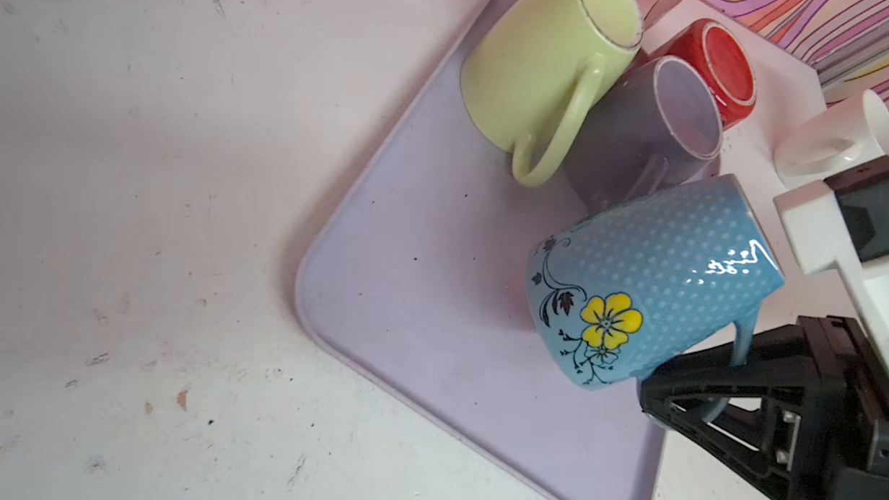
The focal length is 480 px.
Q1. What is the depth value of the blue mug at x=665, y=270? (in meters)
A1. Roughly 0.20 m from the viewpoint.

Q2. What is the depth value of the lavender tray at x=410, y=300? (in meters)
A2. Roughly 0.28 m from the viewpoint.

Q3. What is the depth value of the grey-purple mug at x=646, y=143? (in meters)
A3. Roughly 0.32 m from the viewpoint.

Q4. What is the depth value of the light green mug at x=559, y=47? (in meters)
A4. Roughly 0.28 m from the viewpoint.

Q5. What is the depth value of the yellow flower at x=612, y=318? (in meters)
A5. Roughly 0.21 m from the viewpoint.

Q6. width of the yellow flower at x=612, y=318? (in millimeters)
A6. Approximately 25 mm.

